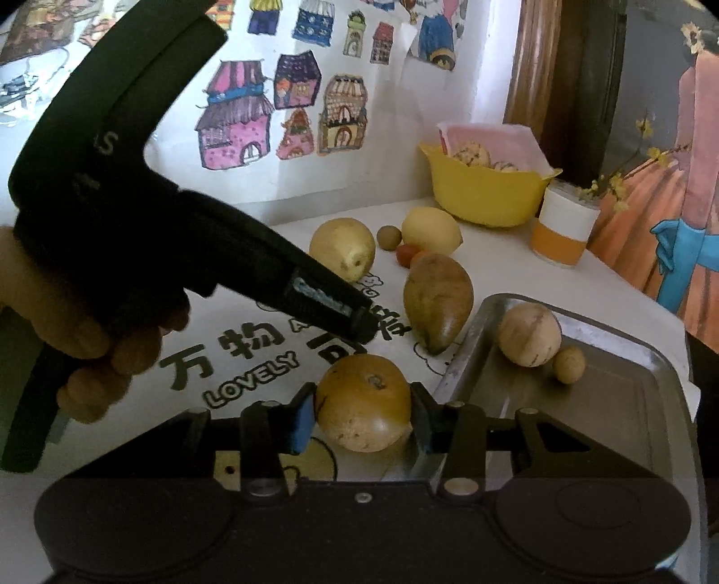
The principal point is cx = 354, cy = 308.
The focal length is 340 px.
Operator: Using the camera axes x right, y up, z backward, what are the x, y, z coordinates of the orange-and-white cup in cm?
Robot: (25.5, 10.2, -36.5)
